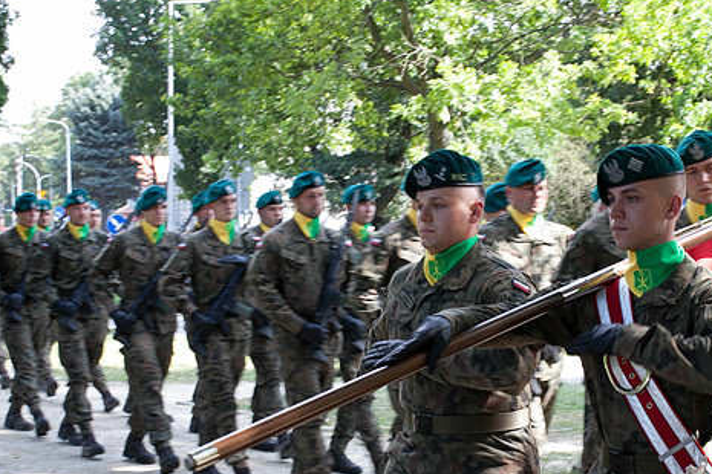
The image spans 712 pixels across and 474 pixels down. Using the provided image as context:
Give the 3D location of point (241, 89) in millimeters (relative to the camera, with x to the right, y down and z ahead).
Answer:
(-2019, -2605, 23784)

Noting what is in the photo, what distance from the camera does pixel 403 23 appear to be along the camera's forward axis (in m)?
22.4

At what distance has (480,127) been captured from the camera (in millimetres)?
21694

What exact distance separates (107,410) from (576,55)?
1230 cm

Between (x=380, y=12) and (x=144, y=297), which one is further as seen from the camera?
(x=380, y=12)

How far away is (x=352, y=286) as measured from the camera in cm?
1106

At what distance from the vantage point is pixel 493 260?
498cm

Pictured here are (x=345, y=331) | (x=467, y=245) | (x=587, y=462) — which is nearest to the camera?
(x=467, y=245)

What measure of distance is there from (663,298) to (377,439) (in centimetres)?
667

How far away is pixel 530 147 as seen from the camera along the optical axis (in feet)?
84.9

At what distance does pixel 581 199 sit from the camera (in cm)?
3315

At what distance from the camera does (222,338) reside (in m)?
11.7

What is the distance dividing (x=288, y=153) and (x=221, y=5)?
2801mm

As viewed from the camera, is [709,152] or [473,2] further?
[473,2]

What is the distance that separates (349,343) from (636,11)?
40.1ft

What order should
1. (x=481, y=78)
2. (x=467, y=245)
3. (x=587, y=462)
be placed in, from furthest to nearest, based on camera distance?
(x=481, y=78) → (x=587, y=462) → (x=467, y=245)

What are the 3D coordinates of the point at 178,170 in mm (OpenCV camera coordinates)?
(-6869, -2550, 52040)

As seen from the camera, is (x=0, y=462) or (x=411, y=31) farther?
(x=411, y=31)

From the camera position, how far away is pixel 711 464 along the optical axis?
12.9ft

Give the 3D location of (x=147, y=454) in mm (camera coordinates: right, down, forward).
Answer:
(-1976, 2077, 12516)

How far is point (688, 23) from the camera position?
874 inches

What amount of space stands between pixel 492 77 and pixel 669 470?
1804cm

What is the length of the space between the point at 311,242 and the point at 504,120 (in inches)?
454
